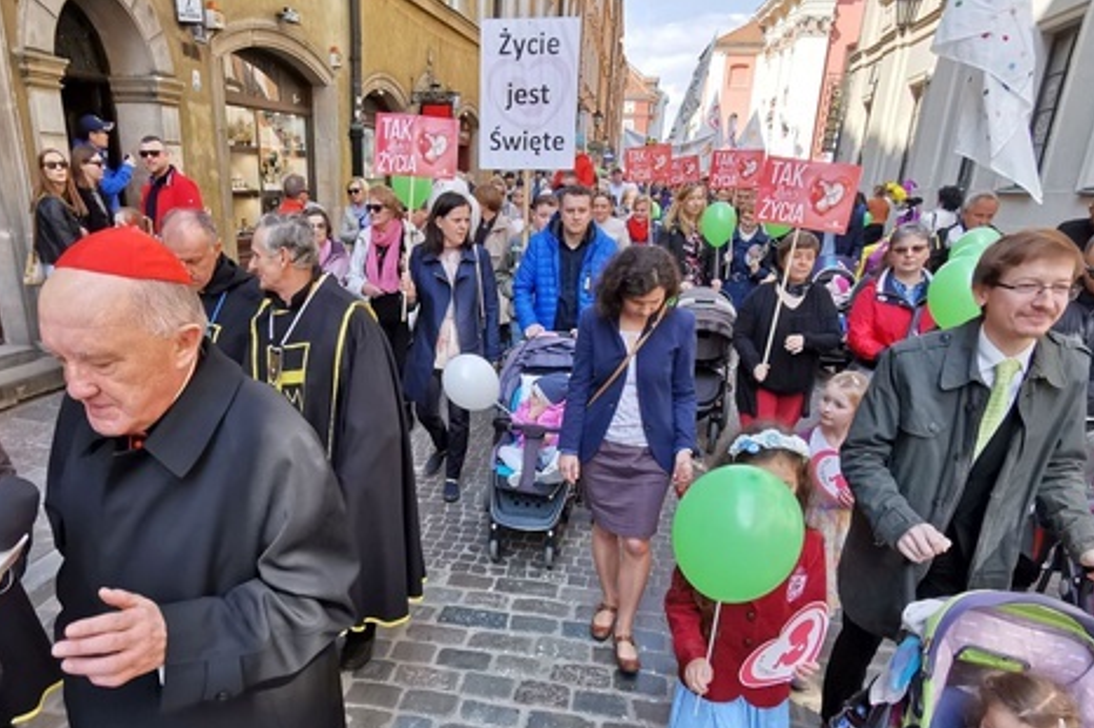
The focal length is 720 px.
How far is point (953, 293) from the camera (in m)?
3.80
